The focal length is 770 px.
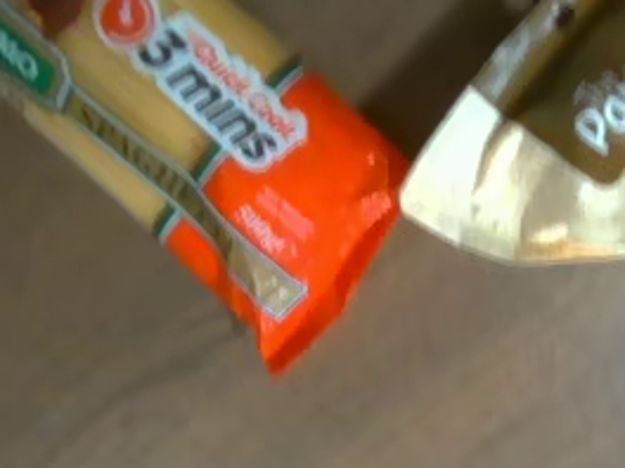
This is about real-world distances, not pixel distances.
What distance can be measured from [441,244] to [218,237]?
8.3 cm

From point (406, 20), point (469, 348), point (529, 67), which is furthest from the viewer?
point (469, 348)

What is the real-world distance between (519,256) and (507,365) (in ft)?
0.191

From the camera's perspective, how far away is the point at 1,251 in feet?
1.036

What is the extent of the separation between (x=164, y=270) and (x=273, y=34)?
0.330 ft

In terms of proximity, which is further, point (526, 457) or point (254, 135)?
point (526, 457)

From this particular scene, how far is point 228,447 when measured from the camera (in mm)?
323

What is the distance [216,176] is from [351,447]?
0.435 ft

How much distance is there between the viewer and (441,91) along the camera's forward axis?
27.1 cm

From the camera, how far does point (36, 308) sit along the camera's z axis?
1.049ft

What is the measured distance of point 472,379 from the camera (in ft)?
0.976

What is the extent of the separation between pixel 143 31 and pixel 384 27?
0.267 feet

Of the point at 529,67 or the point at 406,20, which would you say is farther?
the point at 406,20

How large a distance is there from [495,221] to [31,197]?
18.0cm

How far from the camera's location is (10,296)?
320mm

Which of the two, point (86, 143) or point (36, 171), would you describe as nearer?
point (86, 143)

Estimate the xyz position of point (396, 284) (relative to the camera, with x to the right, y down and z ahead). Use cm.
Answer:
(3.2, 2.0, 29.2)

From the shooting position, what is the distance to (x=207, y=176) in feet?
0.835

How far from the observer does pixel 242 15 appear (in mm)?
253

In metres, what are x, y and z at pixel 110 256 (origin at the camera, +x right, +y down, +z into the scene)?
(-0.080, 0.009, 0.308)

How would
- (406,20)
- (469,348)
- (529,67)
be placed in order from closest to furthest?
(529,67) → (406,20) → (469,348)

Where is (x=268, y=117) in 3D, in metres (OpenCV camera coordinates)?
(-0.014, -0.037, 0.247)

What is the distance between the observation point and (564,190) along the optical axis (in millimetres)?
241
